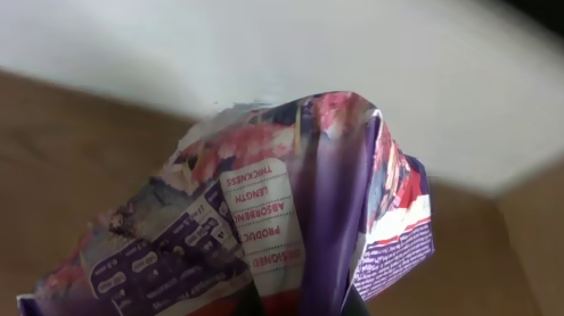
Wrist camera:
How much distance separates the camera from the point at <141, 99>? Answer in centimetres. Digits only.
57.3
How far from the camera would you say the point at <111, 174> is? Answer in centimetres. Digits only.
54.4
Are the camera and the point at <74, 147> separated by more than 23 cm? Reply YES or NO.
YES
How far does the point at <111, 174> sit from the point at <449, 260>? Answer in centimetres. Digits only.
72.6
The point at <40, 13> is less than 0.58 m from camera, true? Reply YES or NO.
YES
